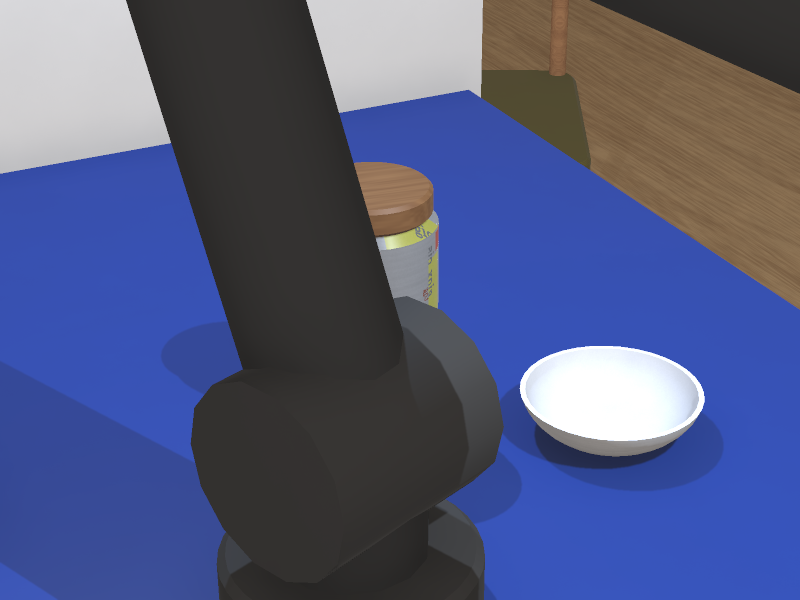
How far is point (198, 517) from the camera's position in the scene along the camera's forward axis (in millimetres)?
819

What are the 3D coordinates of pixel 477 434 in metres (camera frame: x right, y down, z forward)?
(0.034, 0.059, 0.703)

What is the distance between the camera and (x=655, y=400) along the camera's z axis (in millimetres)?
903

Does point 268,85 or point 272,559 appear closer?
point 268,85

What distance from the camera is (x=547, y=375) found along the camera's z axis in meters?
0.91

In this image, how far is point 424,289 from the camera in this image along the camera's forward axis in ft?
2.69

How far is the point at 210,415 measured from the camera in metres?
0.69

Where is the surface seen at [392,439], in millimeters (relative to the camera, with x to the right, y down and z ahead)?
(-3, 58, 666)

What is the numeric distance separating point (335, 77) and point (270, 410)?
2.260 feet

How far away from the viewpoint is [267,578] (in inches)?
28.27

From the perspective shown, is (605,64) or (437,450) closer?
(437,450)

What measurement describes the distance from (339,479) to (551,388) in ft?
0.93

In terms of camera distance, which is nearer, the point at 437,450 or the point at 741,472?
the point at 437,450

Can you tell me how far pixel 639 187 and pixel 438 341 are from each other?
275.9cm

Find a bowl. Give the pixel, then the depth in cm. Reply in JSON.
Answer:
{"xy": [611, 399], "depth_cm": 91.1}

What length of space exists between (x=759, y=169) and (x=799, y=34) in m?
3.12

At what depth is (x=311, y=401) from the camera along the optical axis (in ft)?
2.15

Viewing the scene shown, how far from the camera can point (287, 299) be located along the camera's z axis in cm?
66.0
